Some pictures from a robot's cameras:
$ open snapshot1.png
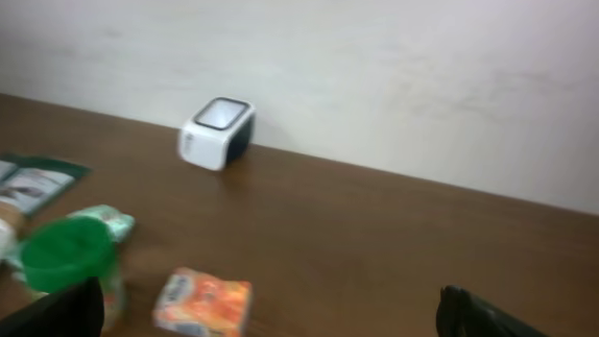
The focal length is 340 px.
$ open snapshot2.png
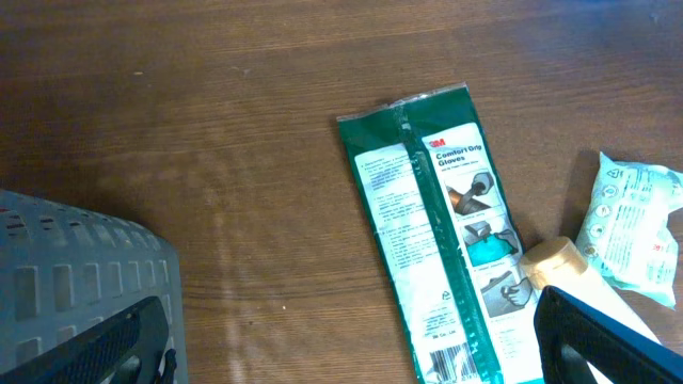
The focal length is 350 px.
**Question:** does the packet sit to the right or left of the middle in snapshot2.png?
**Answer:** right

